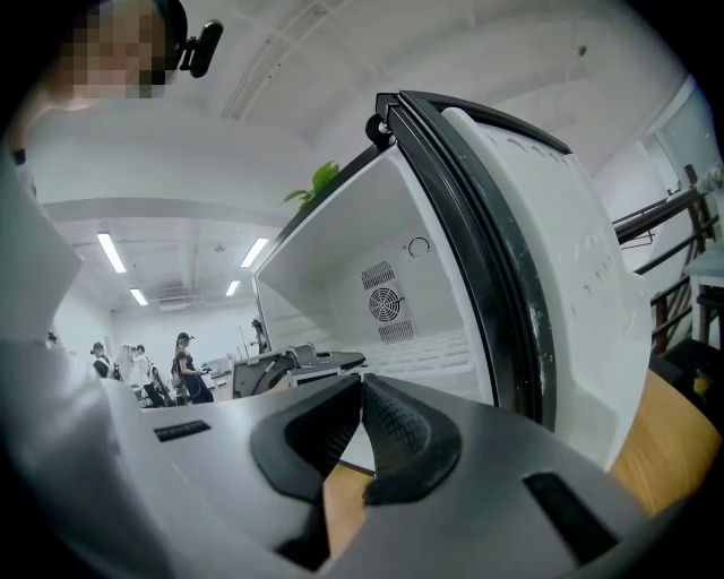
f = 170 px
Prompt: The surface at [445, 316] is how far from the camera? [cm]
Response: 31.8

Prompt: The surface at [268, 356] is how far from the camera? [cm]
Response: 18.3

Prompt: The surface at [213, 343] is how far from the camera? [cm]
Response: 342.1

Prompt: The surface at [358, 329] is how far from the camera? [cm]
Response: 44.3

Prompt: The surface at [263, 178] is how far from the camera? [cm]
Response: 134.6

Prompt: The surface at [283, 344] is how far from the camera? [cm]
Response: 34.5

